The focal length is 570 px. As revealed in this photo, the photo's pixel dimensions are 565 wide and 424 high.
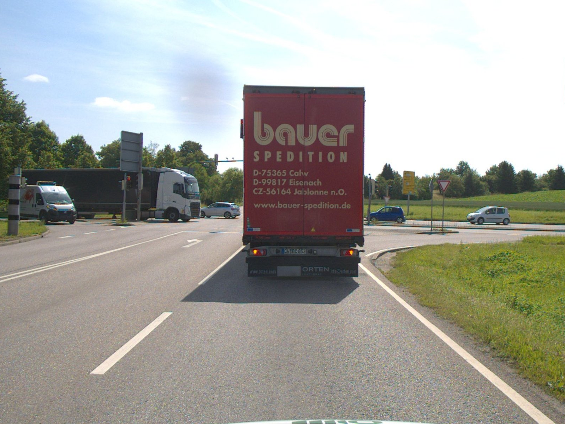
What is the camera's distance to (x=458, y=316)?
8038mm

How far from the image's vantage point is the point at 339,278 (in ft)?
40.3

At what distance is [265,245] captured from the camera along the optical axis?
40.6 feet

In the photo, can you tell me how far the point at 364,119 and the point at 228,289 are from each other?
4.36m

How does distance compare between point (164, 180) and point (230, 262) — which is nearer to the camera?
point (230, 262)

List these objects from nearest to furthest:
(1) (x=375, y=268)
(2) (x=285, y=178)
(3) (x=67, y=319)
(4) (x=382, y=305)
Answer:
(3) (x=67, y=319) → (4) (x=382, y=305) → (2) (x=285, y=178) → (1) (x=375, y=268)

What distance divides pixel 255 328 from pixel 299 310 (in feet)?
4.33

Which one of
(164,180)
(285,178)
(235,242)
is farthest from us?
(164,180)

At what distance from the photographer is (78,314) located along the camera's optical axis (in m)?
8.10

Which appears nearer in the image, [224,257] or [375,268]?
[375,268]

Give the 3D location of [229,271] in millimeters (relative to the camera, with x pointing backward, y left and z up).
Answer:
(-13472, 1254, -1341)

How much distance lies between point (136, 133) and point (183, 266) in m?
30.3

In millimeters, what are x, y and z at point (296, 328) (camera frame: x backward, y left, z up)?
(-7404, -176, -1439)

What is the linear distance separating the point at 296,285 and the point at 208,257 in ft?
20.1

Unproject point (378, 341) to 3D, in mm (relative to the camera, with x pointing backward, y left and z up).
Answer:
(-6698, -1130, -1452)

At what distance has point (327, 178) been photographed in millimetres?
11997

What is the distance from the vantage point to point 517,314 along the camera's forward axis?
8482 mm

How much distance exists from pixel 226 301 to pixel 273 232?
2803 mm

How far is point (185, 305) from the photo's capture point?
8965 mm

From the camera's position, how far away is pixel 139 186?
43.5 meters

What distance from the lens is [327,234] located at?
38.9 ft

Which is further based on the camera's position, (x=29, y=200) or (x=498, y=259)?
(x=29, y=200)

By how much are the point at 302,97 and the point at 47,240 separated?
15.9m
